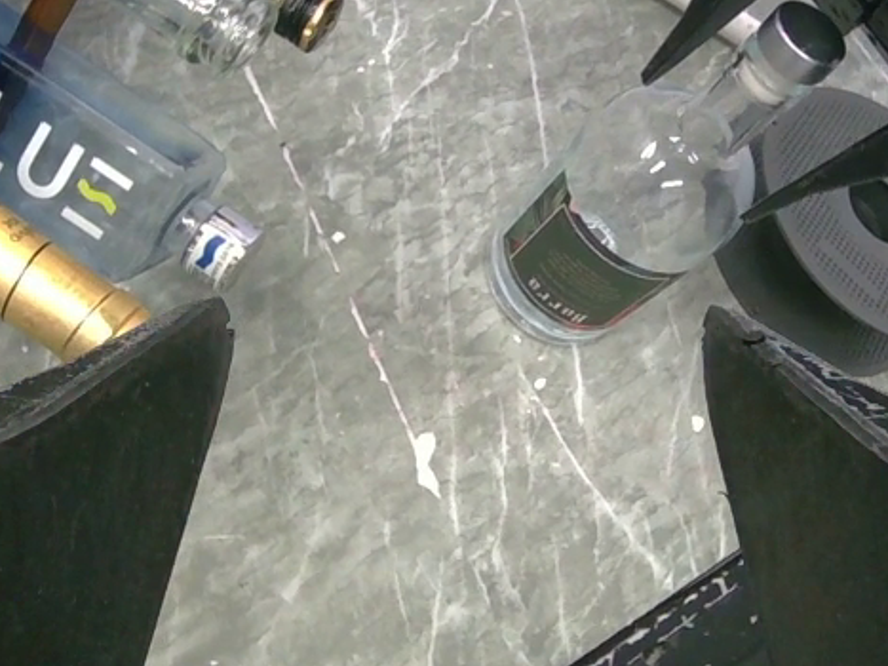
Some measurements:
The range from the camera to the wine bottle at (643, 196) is 37.9 centimeters.
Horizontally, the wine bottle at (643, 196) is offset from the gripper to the right.
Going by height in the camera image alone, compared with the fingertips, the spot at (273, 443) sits lower.
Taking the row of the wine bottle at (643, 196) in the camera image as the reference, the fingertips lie below it.
